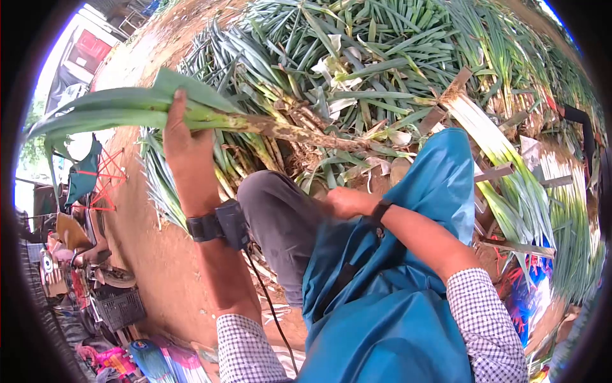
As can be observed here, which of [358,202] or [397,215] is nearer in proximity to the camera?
[397,215]

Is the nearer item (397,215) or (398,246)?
(397,215)

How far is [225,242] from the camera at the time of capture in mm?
268

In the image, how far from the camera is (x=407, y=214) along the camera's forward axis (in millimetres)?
343

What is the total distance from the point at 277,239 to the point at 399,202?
0.279m

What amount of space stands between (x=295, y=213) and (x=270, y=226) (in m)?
0.058

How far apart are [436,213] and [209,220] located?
1.344 feet

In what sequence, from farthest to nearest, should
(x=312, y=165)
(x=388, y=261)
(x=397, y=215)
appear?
1. (x=312, y=165)
2. (x=388, y=261)
3. (x=397, y=215)

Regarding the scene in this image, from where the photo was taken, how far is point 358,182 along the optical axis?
0.795m

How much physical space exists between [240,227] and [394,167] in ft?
2.191

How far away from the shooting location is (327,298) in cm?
39.2

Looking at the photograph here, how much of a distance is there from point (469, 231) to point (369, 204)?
243 millimetres

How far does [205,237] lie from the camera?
0.242m

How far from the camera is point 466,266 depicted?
0.237 meters

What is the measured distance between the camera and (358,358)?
175 millimetres

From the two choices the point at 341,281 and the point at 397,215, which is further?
the point at 341,281

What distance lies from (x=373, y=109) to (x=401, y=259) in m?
0.672

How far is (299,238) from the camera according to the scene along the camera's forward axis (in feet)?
1.297

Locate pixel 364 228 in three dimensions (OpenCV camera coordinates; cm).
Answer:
(11.8, 7.5, 45.9)

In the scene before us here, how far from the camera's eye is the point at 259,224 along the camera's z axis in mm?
387

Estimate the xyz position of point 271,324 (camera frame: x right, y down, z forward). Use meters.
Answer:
(-0.223, 0.644, 0.831)

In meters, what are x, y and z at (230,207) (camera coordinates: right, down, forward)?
(-0.109, 0.012, 0.236)

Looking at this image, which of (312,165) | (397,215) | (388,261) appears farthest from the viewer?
(312,165)
